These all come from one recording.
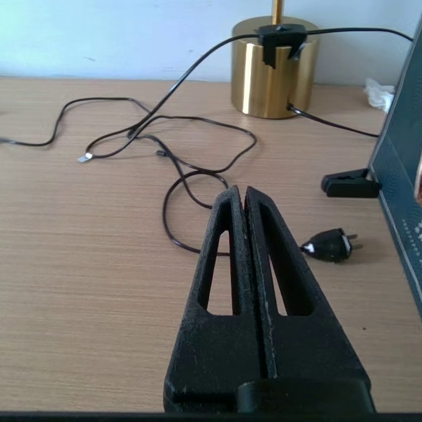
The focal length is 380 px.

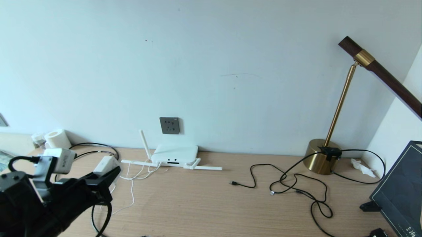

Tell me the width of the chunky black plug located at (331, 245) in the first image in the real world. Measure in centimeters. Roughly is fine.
4 cm

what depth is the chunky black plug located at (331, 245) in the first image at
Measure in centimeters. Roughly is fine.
36 cm

